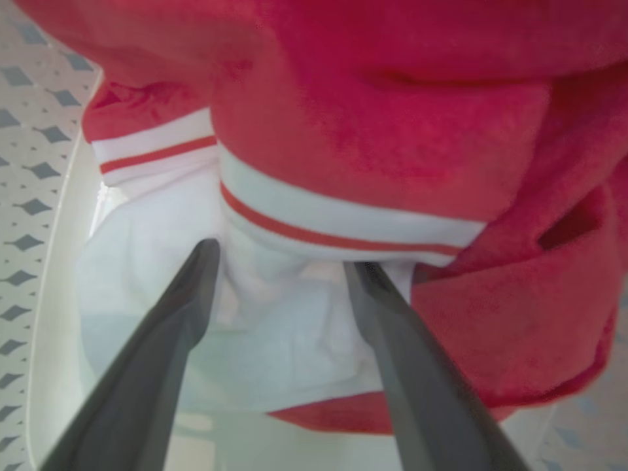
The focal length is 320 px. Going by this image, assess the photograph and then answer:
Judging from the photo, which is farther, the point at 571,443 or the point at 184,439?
the point at 184,439

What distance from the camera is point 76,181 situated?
11.7cm

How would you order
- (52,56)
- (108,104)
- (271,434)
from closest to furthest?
1. (52,56)
2. (108,104)
3. (271,434)

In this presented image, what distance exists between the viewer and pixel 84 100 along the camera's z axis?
0.110m

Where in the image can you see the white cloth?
(271, 327)

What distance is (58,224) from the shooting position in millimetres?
117

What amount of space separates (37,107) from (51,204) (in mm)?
36

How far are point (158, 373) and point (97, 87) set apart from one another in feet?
0.362

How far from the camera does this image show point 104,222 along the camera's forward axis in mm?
124

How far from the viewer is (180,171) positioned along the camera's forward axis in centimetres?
12.2

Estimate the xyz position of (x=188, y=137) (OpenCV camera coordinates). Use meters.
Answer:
(-0.046, -0.037, 0.115)

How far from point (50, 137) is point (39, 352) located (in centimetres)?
8.9

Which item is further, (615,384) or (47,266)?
(47,266)

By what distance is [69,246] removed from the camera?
12.2 cm

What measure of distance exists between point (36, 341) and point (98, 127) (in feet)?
0.298

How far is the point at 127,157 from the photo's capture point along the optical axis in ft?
0.390

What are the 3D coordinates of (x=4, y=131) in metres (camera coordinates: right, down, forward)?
(-0.096, -0.032, 0.089)

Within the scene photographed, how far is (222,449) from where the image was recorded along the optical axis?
0.141 m
